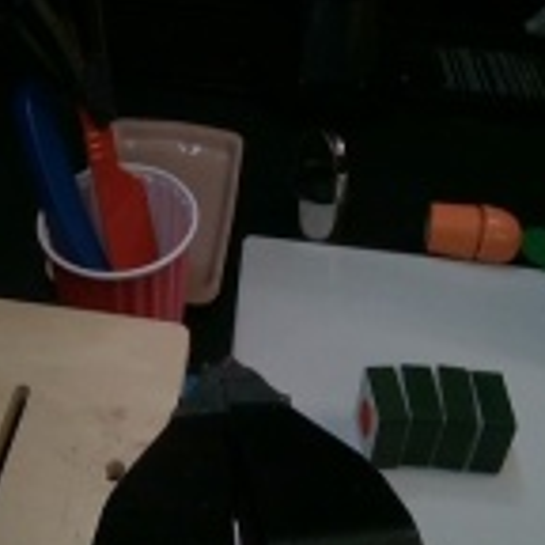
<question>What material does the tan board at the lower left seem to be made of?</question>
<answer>Wood</answer>
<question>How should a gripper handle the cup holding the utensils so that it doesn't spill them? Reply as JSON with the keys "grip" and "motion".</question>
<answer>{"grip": "hold the sides gently without crushing them", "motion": "keep it upright and move slowly"}</answer>
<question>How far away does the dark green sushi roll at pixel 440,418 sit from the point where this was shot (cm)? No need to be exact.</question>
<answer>approx. 36 centimeters</answer>
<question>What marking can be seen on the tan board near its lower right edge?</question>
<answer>A small dark round spot</answer>
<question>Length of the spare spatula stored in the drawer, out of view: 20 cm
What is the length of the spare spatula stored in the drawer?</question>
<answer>The spare spatula in the drawer is 20 cm long.</answer>
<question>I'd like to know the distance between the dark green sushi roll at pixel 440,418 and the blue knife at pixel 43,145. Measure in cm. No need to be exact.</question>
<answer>approx. 27 centimeters</answer>
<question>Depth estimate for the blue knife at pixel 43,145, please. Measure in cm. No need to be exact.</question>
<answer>approx. 34 centimeters</answer>
